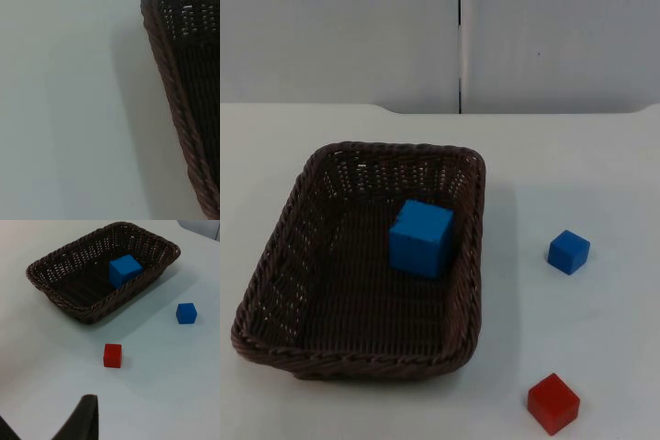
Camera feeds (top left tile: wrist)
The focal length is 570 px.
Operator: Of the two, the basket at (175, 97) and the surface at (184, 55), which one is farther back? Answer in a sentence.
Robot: Ranking the basket at (175, 97) and the surface at (184, 55) by depth, the farther comes out as the surface at (184, 55).
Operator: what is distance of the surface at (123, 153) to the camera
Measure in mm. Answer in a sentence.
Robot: The estimated depth of the surface at (123, 153) from the camera is 509 millimeters.
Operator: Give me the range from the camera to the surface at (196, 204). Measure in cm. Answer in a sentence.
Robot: The range from the camera to the surface at (196, 204) is 47.3 centimeters.
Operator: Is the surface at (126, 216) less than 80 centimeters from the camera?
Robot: Yes.
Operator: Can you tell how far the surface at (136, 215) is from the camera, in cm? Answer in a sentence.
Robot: The depth of the surface at (136, 215) is 46.4 centimeters.
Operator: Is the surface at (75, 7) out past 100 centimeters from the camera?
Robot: No.
